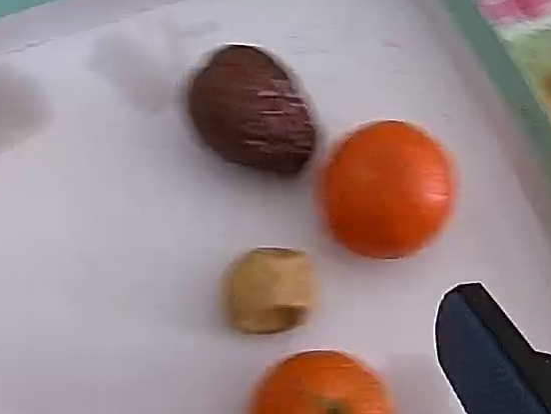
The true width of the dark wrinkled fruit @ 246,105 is 4.2cm.
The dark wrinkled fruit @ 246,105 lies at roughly 17.9cm from the camera.
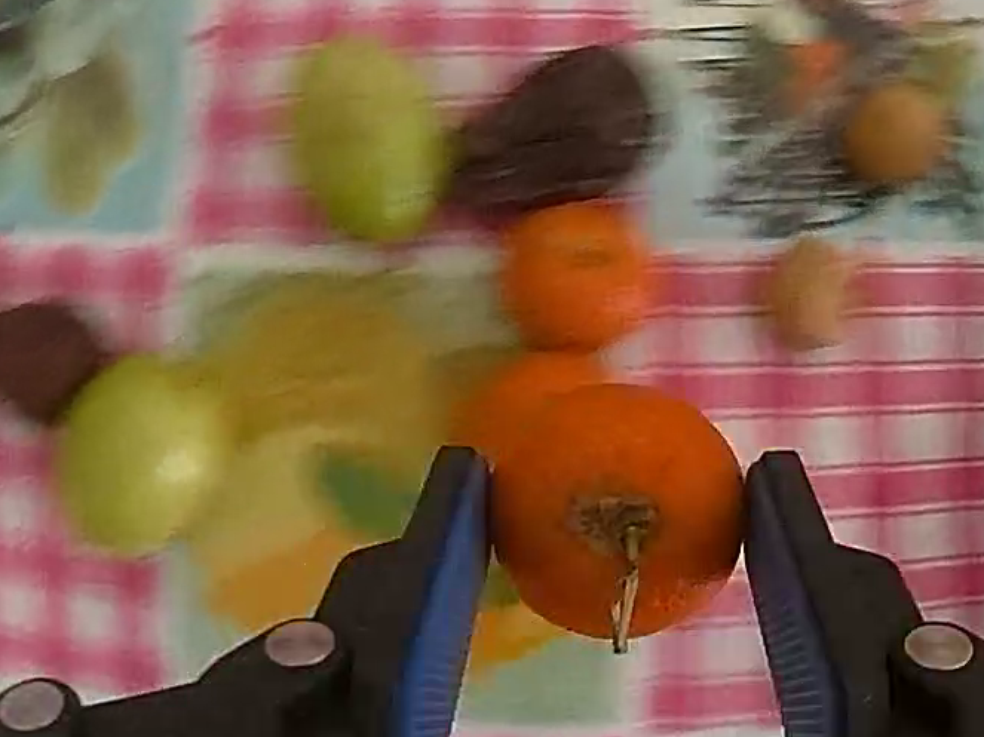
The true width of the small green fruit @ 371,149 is 3.7cm.
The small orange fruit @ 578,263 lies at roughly 20.5cm from the camera.
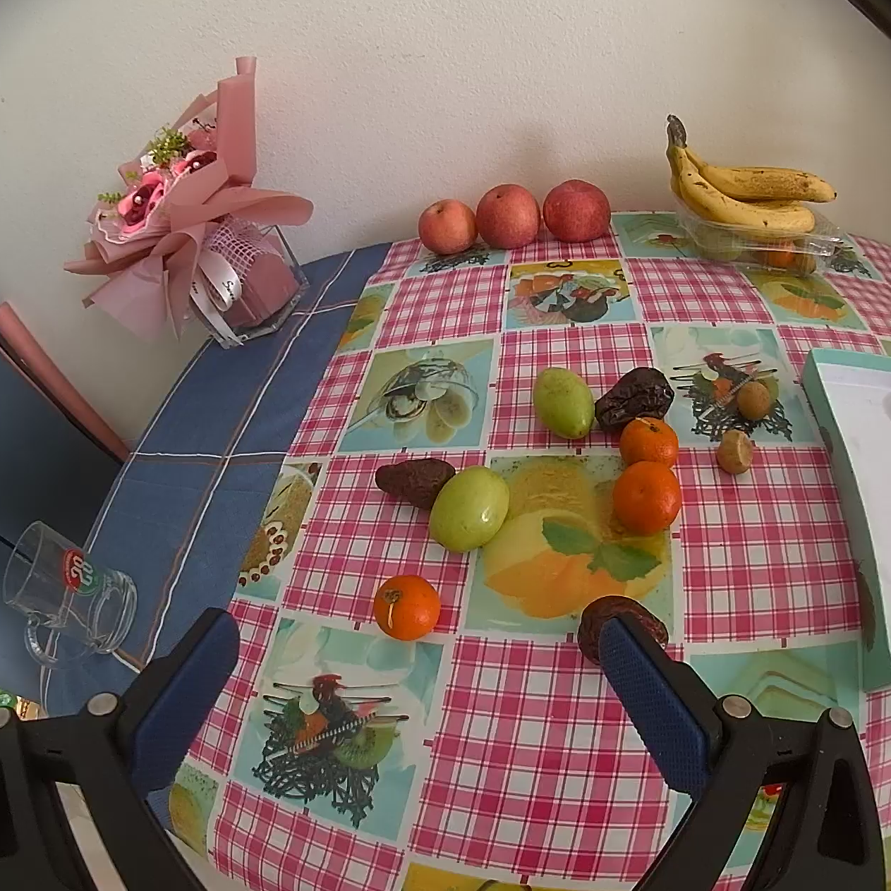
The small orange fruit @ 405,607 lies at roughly 21.6cm from the camera.
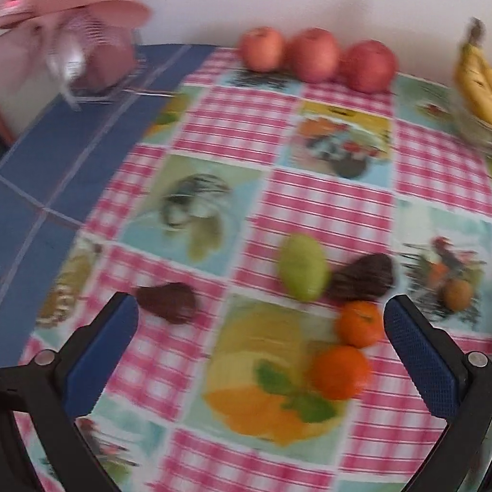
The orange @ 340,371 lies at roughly 16.4cm from the camera.
